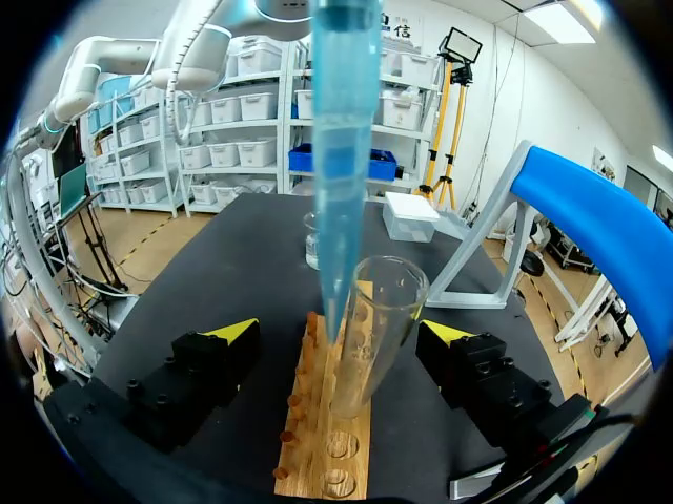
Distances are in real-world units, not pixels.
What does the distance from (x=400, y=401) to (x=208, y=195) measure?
93.02 inches

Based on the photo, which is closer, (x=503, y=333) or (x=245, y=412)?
(x=245, y=412)

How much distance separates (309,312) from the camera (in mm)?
297

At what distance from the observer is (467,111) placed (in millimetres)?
1697

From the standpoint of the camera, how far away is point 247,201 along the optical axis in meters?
0.601

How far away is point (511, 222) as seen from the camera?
7.287 ft

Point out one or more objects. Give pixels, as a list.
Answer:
- clear test tube [373, 348]

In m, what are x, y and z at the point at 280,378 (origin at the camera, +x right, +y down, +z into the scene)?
(-0.068, 0.149, 0.209)

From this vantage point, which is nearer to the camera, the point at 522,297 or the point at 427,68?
the point at 427,68

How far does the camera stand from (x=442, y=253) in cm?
44.5

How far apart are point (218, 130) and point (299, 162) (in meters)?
1.267

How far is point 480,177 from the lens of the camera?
6.698 ft

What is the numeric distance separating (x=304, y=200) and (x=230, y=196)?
1580mm

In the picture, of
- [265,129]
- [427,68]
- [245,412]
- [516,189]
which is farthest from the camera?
[265,129]

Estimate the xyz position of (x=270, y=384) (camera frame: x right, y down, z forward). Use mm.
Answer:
(-77, 154, 201)

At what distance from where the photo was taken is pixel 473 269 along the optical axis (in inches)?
15.96

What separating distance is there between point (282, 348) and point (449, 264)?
25.1 cm

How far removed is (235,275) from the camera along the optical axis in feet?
1.118
